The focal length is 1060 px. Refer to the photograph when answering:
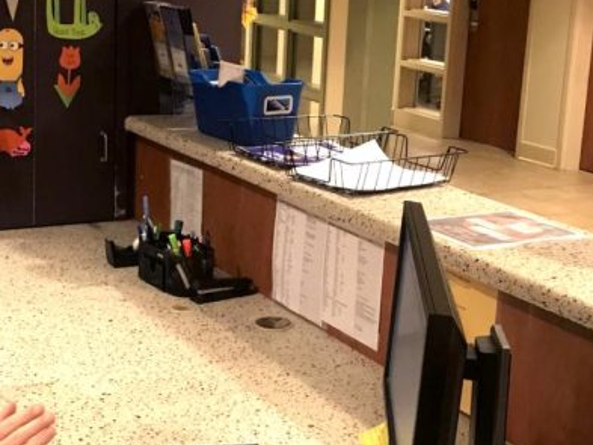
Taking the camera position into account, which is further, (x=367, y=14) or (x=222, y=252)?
(x=367, y=14)

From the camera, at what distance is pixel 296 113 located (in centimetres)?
245

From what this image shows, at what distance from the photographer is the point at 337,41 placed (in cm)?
628

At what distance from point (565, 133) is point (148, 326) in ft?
18.4

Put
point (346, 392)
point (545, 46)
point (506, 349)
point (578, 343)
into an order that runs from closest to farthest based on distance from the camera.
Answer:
point (506, 349) < point (578, 343) < point (346, 392) < point (545, 46)

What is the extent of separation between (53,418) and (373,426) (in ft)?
1.77

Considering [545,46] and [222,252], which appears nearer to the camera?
[222,252]

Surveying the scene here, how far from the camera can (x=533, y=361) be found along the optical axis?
164 cm

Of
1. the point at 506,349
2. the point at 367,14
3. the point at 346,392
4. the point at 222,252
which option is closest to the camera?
the point at 506,349

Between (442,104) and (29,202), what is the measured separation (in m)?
5.80

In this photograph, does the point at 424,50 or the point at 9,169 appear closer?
the point at 9,169

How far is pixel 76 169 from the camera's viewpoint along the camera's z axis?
109 inches

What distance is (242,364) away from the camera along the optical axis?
1957 millimetres

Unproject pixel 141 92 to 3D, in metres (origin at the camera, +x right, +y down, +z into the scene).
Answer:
(-0.41, -0.35, 2.82)

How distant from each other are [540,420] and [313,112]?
5298mm

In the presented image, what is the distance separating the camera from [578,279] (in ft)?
5.27

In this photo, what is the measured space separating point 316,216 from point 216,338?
309 millimetres

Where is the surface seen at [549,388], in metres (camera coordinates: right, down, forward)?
(0.39, 0.25, 1.62)

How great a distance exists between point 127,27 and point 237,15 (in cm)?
34

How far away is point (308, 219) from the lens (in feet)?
6.99

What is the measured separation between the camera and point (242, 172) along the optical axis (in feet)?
7.54

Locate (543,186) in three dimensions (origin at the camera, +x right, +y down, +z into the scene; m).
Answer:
(1.61, -0.24, 6.82)

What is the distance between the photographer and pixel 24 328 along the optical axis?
2.08 metres
